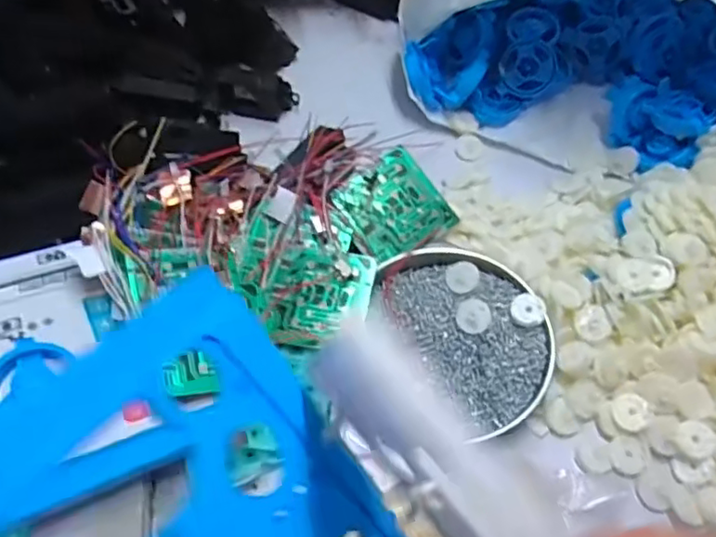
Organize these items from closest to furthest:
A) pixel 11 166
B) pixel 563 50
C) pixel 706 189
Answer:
pixel 706 189
pixel 11 166
pixel 563 50

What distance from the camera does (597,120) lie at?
1.728 feet

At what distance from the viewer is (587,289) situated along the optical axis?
16.25 inches

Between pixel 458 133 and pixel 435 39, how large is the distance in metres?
0.09

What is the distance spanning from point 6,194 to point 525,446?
0.42 metres

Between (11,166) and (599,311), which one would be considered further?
(11,166)

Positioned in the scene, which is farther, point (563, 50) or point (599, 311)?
point (563, 50)

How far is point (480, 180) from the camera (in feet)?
1.65

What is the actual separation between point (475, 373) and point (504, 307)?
0.165 feet

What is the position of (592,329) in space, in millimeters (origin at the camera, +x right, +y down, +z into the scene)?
(151, 39, 392)

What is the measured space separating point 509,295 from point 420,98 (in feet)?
0.67

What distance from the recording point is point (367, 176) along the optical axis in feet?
1.48

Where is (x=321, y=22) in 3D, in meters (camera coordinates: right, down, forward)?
(-0.036, -0.247, 0.627)

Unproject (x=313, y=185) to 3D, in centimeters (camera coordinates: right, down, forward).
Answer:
(-3.1, -5.8, 43.9)

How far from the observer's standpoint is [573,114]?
53.9cm

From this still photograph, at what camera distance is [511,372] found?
39.2 cm

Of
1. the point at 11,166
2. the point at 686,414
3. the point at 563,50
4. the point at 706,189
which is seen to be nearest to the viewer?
the point at 686,414

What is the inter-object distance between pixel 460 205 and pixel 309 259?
13.2 cm

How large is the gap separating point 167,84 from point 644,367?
0.43 metres

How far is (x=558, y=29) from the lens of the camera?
54.4 cm

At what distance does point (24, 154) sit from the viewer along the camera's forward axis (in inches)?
19.58

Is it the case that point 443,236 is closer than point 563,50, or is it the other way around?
point 443,236

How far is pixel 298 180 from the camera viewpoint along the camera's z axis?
442 millimetres
